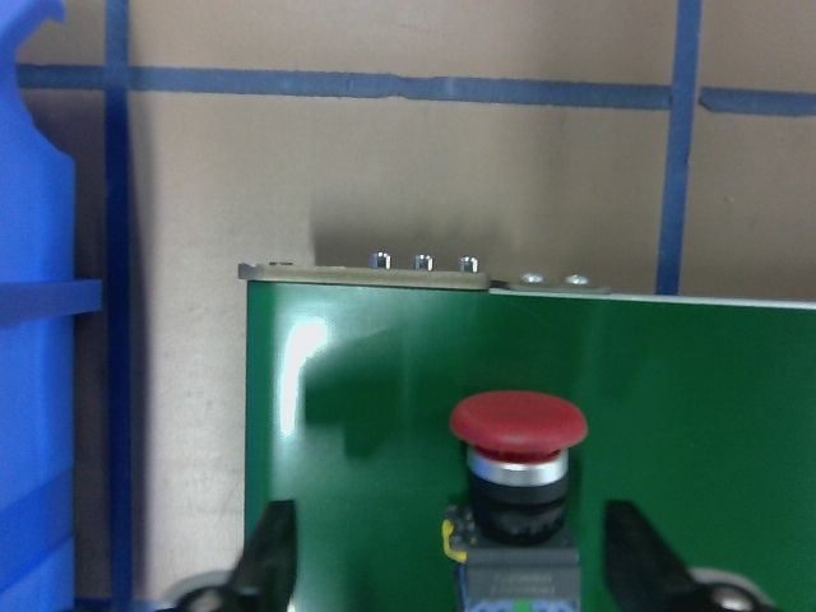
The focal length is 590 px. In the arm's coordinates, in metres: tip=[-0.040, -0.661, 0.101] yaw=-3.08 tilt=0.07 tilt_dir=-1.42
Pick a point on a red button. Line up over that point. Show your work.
Red button: pixel (514, 426)
Spot straight below the gripper: (450, 475)
Gap right in the picture ≈ 0.018 m
Gap up in the picture ≈ 0.021 m
Picture right, in the arm's axes = (cos(yaw), sin(yaw)) = (cos(-3.08), sin(-3.08)) = (-0.998, -0.062)
Picture up, in the arm's axes = (-sin(yaw), cos(yaw)) = (0.062, -0.998)
Move = gap right × picture right + gap up × picture up = 0.018 × (-0.998, -0.062) + 0.021 × (0.062, -0.998) = (-0.017, -0.022) m
Goal = tip + move = (-0.040, -0.661) + (-0.017, -0.022) = (-0.057, -0.683) m
Length of the move = √((-0.017)² + (-0.022)²) = 0.028 m
Lined up already (within 0.02 m)? 0.028 ≥ 0.02, so no
